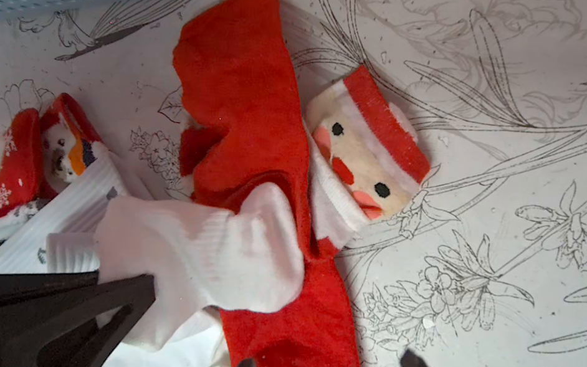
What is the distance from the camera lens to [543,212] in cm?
19.9

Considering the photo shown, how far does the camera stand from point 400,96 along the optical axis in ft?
0.746

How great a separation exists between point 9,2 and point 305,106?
23.9 cm

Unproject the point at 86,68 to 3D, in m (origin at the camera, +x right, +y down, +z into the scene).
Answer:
(-0.161, -0.086, 0.338)

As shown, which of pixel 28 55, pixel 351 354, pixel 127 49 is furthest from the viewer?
pixel 28 55

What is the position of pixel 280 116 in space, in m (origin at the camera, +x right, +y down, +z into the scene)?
(-0.006, -0.034, 0.223)

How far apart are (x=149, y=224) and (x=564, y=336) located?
8.34 inches

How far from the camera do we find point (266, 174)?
0.233 m

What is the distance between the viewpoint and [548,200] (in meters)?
0.198

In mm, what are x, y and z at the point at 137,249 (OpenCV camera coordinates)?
(-77, 30, 222)

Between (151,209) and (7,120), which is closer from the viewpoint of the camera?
(151,209)

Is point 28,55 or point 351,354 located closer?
point 351,354

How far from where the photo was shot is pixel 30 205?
1.060ft

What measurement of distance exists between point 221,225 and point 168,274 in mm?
35

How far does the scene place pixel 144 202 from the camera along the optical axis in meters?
0.228

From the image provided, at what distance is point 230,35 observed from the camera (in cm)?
24.9

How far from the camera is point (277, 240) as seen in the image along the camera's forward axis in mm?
229

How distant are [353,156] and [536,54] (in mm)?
103

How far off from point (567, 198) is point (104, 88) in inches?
12.48

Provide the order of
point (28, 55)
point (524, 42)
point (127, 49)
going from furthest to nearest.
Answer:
1. point (28, 55)
2. point (127, 49)
3. point (524, 42)

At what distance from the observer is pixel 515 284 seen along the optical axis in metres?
0.207

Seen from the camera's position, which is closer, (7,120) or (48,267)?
(48,267)
